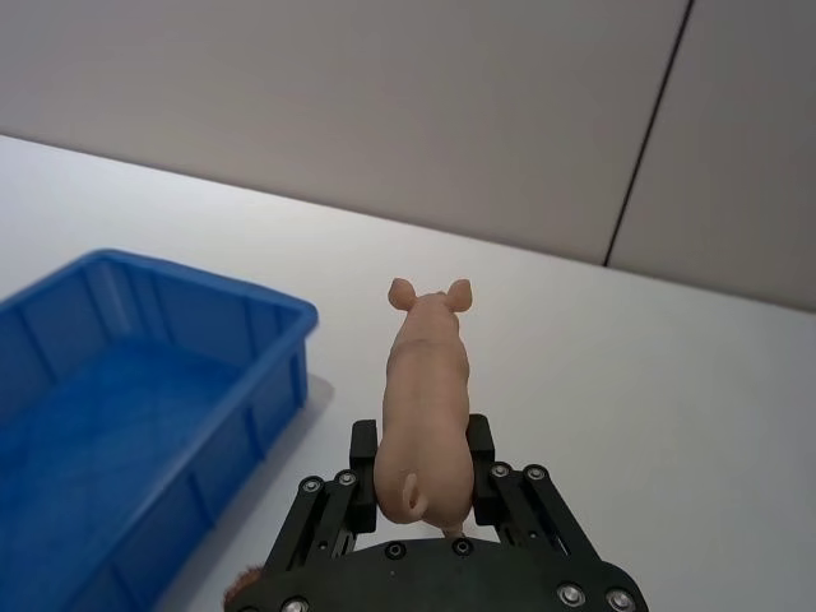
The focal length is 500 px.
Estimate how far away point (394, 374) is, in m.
0.17
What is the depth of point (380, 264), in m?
0.49
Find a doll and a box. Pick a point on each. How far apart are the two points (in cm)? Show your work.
Doll: pixel (425, 395), depth ≈ 16.0 cm
Box: pixel (153, 273), depth ≈ 33.9 cm
Offset across the image ≈ 18.4 cm
Depth offset = 33.9 - 16.0 = 17.9 cm
Straight-line distance = √(offset across the image² + depth offset²) = √(18.4² + 17.9²) = 25.7 cm
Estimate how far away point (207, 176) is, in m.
0.64
